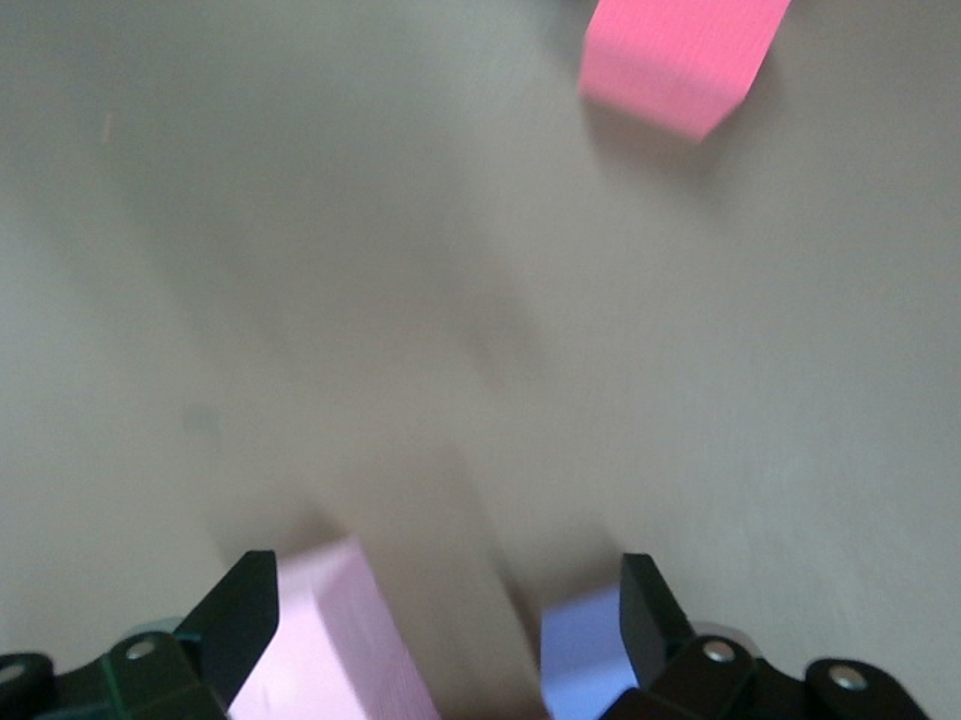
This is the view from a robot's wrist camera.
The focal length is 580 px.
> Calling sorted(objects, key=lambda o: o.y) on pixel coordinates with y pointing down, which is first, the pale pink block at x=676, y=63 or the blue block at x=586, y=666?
the pale pink block
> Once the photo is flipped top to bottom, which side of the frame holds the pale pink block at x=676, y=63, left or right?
right
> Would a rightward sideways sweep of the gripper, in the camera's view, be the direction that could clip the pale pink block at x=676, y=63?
yes
